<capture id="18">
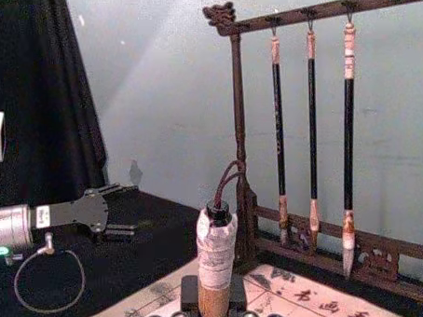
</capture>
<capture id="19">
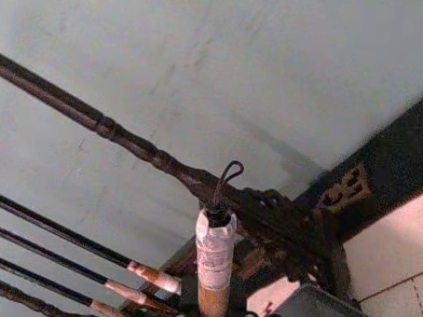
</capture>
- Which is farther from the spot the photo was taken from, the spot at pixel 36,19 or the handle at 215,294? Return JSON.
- {"result": "spot at pixel 36,19"}
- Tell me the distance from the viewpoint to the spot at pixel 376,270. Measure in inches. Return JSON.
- {"result_in": 10.0}
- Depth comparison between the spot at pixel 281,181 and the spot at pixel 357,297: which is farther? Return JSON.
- {"result": "spot at pixel 281,181"}
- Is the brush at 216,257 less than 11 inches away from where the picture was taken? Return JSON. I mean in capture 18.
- {"result": true}
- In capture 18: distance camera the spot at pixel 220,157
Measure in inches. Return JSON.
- {"result_in": 28.3}
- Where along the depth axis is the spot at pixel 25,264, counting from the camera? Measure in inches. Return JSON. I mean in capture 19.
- {"result_in": 22.4}
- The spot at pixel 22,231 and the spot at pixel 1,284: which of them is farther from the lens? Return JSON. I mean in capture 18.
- {"result": "spot at pixel 1,284"}
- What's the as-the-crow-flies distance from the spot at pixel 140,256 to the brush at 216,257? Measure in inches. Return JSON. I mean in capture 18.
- {"result_in": 21.1}
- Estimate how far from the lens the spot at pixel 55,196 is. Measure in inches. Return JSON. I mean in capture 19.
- {"result_in": 17.8}
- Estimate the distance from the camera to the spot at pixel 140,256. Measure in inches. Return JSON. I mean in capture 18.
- {"result_in": 24.7}
